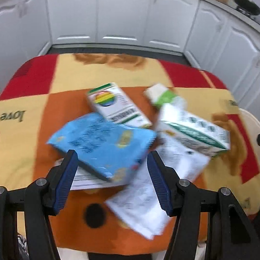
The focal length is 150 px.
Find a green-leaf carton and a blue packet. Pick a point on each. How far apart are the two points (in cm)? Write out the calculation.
Green-leaf carton: at (194, 132), depth ~ 17.9 cm
Blue packet: at (102, 144), depth ~ 16.8 cm
Gap across the image ~ 12.2 cm
Depth gap = 17.9 - 16.8 = 1.1 cm
Distance = sqrt(gap across the image**2 + depth gap**2) = sqrt(12.2**2 + 1.1**2) = 12.2 cm
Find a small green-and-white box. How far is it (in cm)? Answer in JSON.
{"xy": [159, 95], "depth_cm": 25.4}
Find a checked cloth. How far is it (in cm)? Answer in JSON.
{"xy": [22, 134], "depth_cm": 21.3}
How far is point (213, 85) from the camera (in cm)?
32.6
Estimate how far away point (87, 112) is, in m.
0.247
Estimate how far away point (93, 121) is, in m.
0.188
